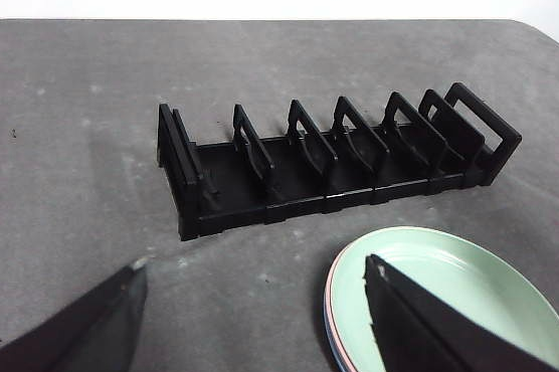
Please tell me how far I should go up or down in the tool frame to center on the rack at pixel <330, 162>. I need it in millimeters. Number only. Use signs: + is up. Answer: -91
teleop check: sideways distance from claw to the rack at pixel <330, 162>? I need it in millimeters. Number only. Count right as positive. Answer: 73
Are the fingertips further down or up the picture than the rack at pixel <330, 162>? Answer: down
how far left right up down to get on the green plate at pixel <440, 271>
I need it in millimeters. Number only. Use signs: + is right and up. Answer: [182, -191]
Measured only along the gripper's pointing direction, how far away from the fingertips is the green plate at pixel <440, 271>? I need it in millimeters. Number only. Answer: 283
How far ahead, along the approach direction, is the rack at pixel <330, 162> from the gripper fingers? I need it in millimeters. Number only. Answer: 325
